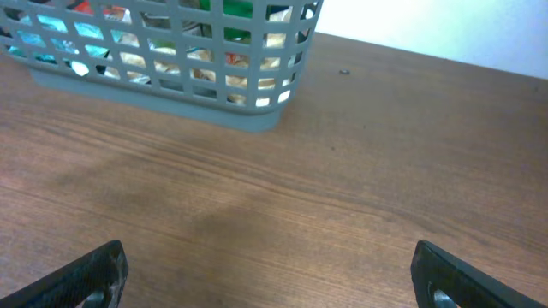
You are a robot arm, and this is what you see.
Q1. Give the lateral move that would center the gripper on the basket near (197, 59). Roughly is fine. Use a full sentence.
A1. Centering the tool tip on the basket calls for a sideways translation of 7 cm to the left.

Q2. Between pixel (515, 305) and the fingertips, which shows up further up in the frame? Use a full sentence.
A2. The fingertips are further up in the frame.

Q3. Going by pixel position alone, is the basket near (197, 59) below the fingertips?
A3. No.

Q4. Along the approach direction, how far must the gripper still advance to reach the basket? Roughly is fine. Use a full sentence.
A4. Moving straight along its axis, the tool tip reaches the level of the basket after 21 cm.

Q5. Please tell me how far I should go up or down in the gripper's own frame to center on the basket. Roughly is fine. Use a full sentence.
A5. For the arm to point straight at the basket, its up/down shift in the gripper's own frame is 4 cm up.

